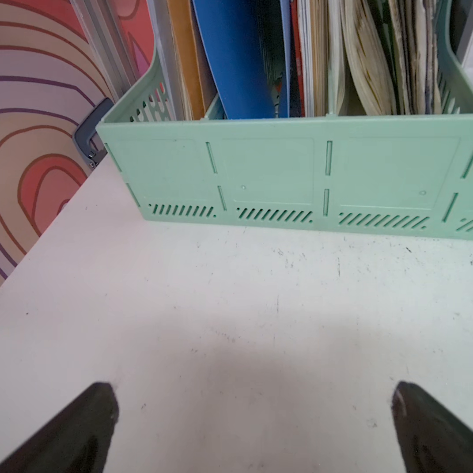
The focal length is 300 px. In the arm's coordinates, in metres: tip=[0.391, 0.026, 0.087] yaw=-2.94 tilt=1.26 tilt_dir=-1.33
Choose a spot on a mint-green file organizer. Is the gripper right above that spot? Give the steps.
Mint-green file organizer: at (331, 179)
Going straight down, the gripper lands at: (270, 454)
Gap right in the picture ≈ 0.052 m
Gap up in the picture ≈ 0.133 m
Picture right, in the arm's axes = (cos(yaw), sin(yaw)) = (cos(-2.94), sin(-2.94)) = (-0.980, -0.200)
Picture up, in the arm's axes = (-sin(yaw), cos(yaw)) = (0.200, -0.980)
Move = gap right × picture right + gap up × picture up = 0.052 × (-0.980, -0.200) + 0.133 × (0.200, -0.980) = (-0.024, -0.141) m
Target = tip + move = (0.391, 0.026) + (-0.024, -0.141) = (0.367, -0.115) m
Length of the move = √((-0.024)² + (-0.141)²) = 0.143 m
Lined up (within 0.02 m)? 0.143 ≥ 0.02, so no
